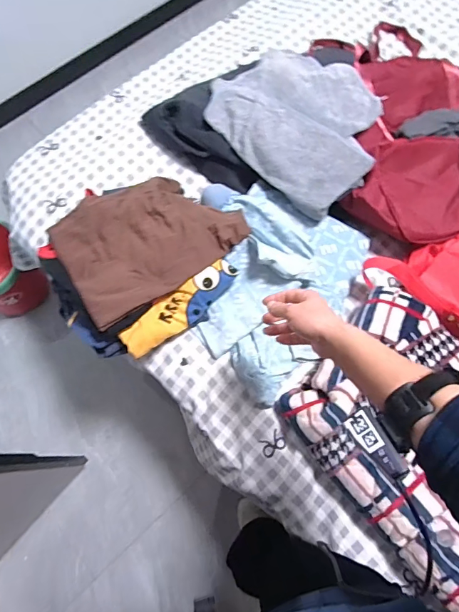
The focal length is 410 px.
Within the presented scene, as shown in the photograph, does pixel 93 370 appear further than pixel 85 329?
Yes

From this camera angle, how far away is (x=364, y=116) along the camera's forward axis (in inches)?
30.40

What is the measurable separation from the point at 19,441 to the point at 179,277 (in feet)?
2.430

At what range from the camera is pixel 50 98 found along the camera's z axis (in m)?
1.514

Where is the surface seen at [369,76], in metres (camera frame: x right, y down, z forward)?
(0.281, -0.459, 0.824)

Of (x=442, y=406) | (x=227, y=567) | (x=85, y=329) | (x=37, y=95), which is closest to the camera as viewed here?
(x=442, y=406)

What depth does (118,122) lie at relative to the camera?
0.923 m

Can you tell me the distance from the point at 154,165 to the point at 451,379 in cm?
71.8

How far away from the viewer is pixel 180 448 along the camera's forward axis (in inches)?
44.43

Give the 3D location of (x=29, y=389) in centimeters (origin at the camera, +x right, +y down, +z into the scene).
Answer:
(-56.2, 23.3, 115.7)

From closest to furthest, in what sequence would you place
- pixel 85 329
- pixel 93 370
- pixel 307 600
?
pixel 307 600 < pixel 85 329 < pixel 93 370

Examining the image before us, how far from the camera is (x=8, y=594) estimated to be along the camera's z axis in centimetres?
95.6

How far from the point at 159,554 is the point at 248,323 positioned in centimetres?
69.4

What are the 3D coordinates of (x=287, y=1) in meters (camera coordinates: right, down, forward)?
(0.149, -0.781, 1.054)

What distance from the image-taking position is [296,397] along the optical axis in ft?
2.205

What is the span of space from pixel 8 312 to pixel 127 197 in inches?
23.77

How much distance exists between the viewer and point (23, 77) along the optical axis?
1.563 meters

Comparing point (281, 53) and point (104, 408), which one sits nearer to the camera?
point (281, 53)

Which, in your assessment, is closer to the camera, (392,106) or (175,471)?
(392,106)

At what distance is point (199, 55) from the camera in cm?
100.1

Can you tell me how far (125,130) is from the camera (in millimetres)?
903

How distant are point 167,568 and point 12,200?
3.098 feet

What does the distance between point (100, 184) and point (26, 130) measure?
2.640ft
